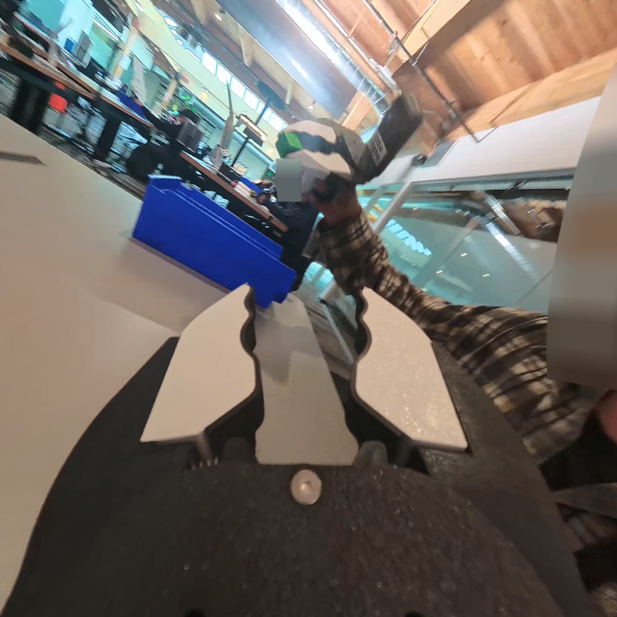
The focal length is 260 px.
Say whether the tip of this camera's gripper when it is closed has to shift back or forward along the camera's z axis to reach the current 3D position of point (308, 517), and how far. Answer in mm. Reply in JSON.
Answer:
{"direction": "back", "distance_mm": 98}

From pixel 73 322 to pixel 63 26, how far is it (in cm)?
618.3

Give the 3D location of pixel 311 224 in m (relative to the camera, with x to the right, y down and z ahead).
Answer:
(0.025, -0.636, 1.953)

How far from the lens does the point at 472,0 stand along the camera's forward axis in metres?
2.382

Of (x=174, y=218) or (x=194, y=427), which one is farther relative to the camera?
(x=174, y=218)

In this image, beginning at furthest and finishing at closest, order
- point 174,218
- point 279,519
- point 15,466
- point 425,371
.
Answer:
point 174,218
point 15,466
point 425,371
point 279,519

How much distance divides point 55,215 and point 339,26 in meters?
3.979

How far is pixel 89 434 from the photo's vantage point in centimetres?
6.1

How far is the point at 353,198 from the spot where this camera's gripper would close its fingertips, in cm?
30.3

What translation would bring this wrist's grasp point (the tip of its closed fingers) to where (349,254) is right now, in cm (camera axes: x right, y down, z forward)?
(7.2, -8.4, 30.4)

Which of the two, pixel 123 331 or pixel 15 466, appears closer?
pixel 15 466

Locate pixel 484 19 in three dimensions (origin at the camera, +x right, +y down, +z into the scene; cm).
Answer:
(167.3, -274.1, 245.8)

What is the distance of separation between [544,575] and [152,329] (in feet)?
1.028

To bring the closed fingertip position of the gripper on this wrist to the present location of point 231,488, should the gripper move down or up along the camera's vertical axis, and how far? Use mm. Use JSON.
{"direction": "down", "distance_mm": 44}

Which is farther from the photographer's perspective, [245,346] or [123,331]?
[123,331]

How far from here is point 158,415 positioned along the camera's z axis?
2.56 inches

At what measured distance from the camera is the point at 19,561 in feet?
0.363

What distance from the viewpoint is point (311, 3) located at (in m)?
2.792

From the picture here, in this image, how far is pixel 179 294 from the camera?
14.63 inches

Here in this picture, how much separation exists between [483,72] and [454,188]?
123.0cm

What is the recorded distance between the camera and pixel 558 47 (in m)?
2.278

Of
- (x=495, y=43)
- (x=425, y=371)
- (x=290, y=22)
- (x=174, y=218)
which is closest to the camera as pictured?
(x=425, y=371)

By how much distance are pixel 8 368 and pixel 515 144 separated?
371.1cm

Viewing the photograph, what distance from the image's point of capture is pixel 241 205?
66.31 inches

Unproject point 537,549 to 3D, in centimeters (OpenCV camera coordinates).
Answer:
(4.0, 4.2, 4.6)

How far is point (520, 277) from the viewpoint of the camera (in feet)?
7.364

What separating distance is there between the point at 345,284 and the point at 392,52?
4067 mm
